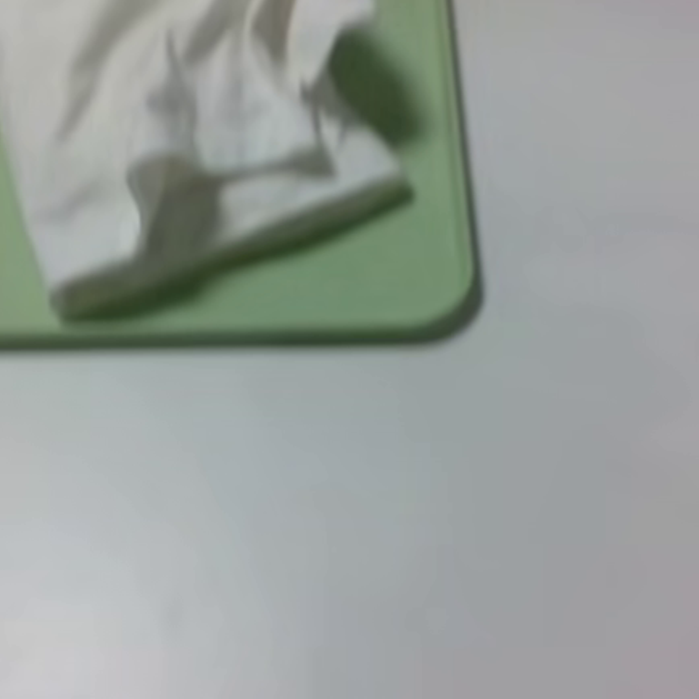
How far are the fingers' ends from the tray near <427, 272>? 272 mm, roughly.
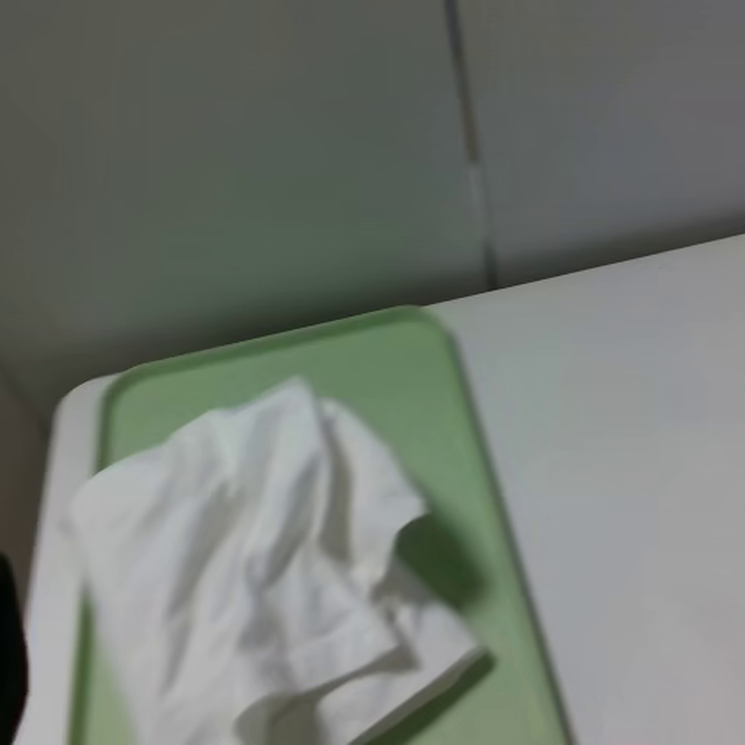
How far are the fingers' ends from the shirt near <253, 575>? 343 mm, roughly.
